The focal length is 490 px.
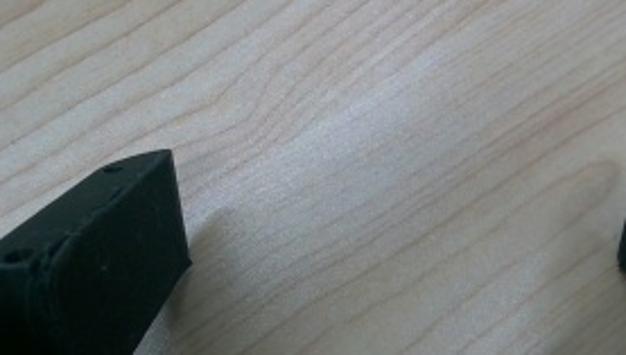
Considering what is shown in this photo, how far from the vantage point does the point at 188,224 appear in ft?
0.342

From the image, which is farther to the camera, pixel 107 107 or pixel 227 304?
pixel 107 107

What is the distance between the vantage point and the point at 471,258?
95 mm

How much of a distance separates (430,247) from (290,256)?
2.8 centimetres

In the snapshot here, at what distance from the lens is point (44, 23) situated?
0.130 meters

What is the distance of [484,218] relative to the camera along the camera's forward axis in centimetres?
9.8

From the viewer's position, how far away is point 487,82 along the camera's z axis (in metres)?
0.111

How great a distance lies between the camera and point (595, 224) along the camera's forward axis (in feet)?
0.311

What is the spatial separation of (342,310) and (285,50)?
0.206 feet

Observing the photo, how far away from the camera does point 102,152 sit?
11.3 cm

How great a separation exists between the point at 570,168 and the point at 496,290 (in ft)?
0.107

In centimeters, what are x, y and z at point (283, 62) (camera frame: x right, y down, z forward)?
(-0.7, -2.7, 11.8)

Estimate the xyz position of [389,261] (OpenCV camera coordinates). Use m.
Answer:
(0.015, 0.017, 0.096)

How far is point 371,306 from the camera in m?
0.093

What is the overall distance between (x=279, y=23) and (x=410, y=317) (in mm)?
77

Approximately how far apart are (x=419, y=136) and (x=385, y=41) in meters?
0.027

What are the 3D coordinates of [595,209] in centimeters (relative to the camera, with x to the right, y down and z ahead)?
(5.9, 0.7, 9.6)

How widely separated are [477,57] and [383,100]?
2.6 cm

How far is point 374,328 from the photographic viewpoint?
0.300ft

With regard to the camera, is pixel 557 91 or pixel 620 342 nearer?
pixel 620 342

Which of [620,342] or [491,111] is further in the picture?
[491,111]
